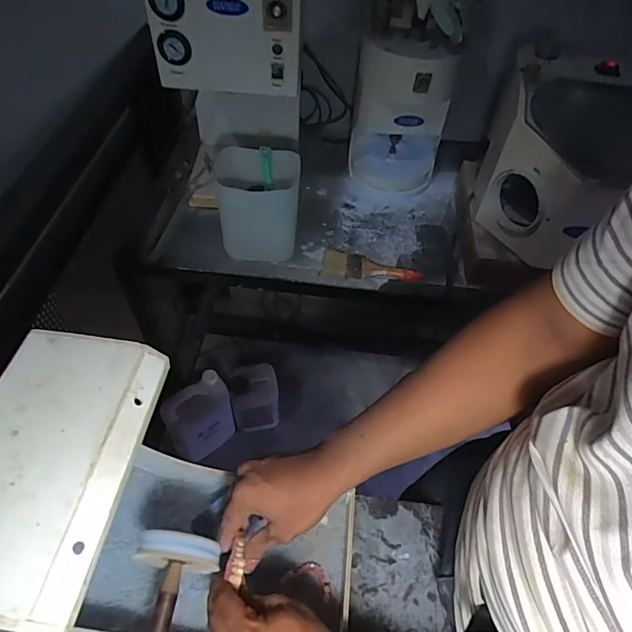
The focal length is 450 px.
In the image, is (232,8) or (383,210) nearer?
(232,8)

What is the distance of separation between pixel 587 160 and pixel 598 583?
70.6 cm

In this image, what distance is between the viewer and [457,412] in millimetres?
411

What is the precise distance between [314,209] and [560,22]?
0.686m

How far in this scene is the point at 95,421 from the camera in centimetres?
31.4

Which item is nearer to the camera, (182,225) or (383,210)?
(182,225)

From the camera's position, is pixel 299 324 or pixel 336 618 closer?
pixel 336 618

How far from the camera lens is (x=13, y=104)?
834mm

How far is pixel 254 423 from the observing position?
4.508 feet

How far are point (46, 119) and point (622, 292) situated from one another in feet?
3.260

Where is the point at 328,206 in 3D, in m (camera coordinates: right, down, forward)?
(0.028, -0.250, 1.029)

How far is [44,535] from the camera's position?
27.0 centimetres

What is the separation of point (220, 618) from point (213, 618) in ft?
0.050

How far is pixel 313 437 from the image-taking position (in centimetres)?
148.0

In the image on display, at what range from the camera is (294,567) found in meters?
0.547

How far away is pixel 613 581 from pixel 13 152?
1.128m

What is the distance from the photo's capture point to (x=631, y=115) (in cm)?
73.5

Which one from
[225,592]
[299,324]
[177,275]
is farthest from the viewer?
[299,324]

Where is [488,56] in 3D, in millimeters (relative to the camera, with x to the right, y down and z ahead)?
(361, -545, 945)

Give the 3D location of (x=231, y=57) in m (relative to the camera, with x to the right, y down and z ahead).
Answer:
(-0.140, -0.431, 0.751)

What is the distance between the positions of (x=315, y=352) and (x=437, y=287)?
74.7 centimetres

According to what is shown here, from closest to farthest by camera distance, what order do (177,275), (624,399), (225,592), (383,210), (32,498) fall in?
(624,399) → (32,498) → (225,592) → (177,275) → (383,210)

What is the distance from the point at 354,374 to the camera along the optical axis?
1618mm
